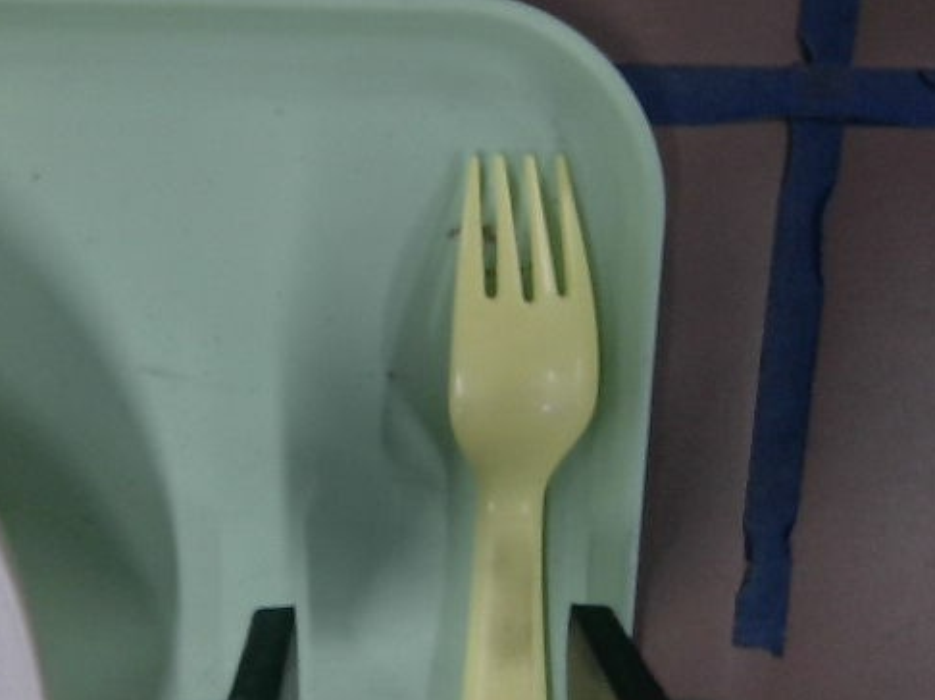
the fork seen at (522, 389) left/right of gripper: Right
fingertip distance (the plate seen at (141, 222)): 9.3 cm
